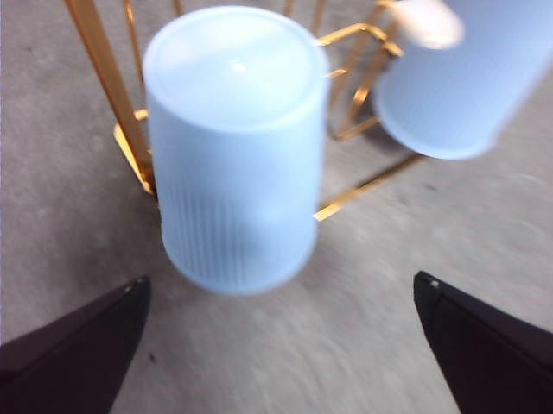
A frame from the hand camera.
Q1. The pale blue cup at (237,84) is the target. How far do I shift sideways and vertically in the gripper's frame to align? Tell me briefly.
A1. Shift 1.4 cm left and 6.5 cm up.

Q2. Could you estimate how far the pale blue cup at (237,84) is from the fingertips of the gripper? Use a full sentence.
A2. The separation between the fingertips and the pale blue cup at (237,84) measures 6.7 cm.

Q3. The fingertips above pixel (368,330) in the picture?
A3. Yes.

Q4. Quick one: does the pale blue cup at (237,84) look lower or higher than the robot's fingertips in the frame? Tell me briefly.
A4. In the frame, the pale blue cup at (237,84) appears higher than the robot's fingertips.

